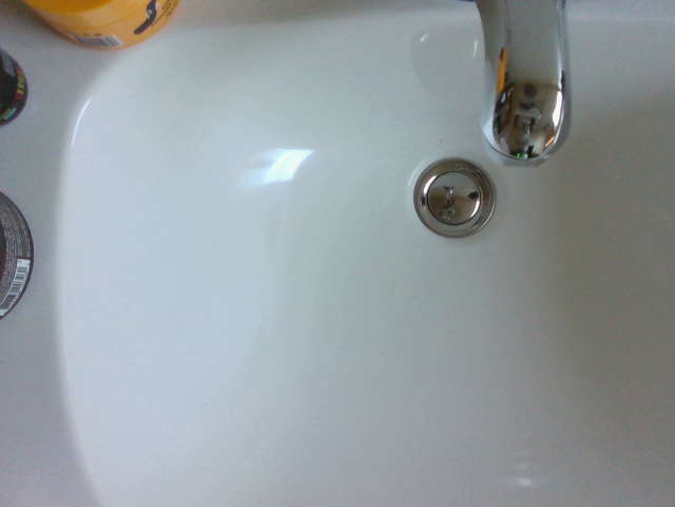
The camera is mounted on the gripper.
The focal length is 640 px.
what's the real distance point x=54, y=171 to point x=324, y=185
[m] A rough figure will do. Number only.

0.14

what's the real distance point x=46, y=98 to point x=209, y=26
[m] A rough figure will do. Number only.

0.10

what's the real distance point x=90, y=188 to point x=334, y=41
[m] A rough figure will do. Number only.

0.15

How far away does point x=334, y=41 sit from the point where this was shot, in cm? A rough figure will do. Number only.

35

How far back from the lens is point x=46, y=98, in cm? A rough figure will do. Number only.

35

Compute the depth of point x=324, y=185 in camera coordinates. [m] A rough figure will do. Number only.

0.36

